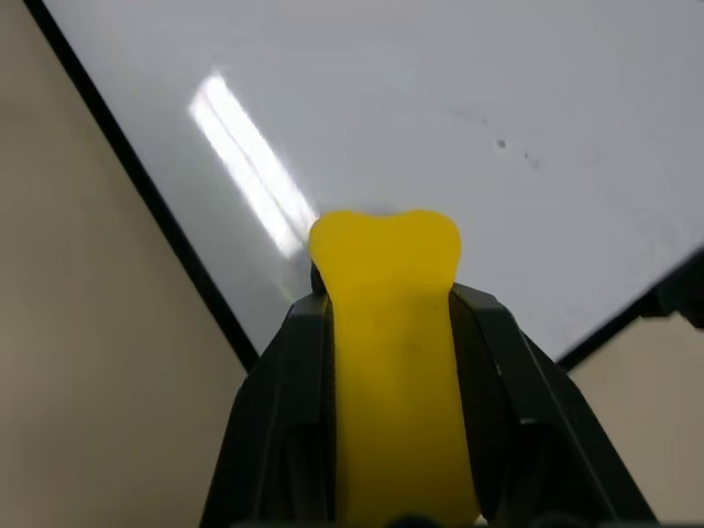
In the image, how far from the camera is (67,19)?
0.410ft

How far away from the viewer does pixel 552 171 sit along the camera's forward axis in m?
0.14

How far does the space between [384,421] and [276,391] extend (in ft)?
0.08

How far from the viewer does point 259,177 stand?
12.6 cm

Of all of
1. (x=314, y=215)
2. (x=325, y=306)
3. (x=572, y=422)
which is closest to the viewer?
(x=572, y=422)

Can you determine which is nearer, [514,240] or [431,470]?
[431,470]

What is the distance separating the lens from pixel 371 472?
3.03 inches

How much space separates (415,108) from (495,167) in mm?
32

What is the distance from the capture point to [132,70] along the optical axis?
12.5cm

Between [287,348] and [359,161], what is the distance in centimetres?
7.6

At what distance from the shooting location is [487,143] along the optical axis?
0.454ft

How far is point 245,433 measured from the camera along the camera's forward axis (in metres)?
0.06

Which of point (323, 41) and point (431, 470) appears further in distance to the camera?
point (323, 41)

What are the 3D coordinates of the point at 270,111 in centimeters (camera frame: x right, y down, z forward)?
(-2.3, -4.5, 12.9)

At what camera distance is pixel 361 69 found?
13.6 cm

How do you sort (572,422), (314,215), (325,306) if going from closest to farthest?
(572,422) → (325,306) → (314,215)

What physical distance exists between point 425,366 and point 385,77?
0.09 metres

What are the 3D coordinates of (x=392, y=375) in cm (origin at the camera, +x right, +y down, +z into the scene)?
(0.9, 2.2, 8.5)

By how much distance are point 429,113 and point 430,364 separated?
8.5cm

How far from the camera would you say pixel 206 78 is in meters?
0.13

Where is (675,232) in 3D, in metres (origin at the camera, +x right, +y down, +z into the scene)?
(0.106, -0.010, 0.137)

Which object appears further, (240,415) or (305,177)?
(305,177)
